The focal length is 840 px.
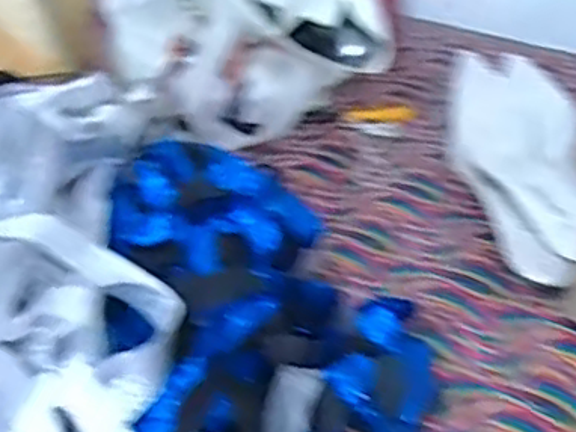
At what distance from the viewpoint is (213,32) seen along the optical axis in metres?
0.81

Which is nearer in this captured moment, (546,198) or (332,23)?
(546,198)

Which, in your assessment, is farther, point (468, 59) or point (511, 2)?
point (511, 2)

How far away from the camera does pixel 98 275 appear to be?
56.7 centimetres

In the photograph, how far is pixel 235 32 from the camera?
2.634 ft

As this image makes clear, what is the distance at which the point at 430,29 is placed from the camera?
1039 millimetres

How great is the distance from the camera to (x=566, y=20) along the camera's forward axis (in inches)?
38.34

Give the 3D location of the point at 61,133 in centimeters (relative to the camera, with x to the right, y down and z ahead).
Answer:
(-16.7, -6.1, 62.1)

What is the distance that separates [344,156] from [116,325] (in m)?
0.35

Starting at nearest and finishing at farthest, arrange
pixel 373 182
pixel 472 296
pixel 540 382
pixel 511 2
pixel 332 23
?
pixel 540 382 → pixel 472 296 → pixel 373 182 → pixel 332 23 → pixel 511 2

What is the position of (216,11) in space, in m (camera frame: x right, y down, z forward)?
(-0.066, -0.190, 0.780)

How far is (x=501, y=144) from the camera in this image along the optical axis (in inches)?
30.20

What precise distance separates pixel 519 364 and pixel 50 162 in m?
0.37

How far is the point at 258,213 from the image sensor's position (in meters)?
0.66

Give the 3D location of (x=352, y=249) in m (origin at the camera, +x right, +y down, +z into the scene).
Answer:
(0.054, 0.029, 0.717)

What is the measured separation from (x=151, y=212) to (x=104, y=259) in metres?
0.10

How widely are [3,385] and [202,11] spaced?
427 millimetres

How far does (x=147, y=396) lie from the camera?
0.52 m

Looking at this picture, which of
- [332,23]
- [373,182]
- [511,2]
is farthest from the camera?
[511,2]

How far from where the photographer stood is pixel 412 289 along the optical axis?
2.252 feet

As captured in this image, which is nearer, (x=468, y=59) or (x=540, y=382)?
(x=540, y=382)

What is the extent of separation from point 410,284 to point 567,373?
0.474ft

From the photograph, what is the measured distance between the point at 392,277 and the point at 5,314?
31.0 centimetres
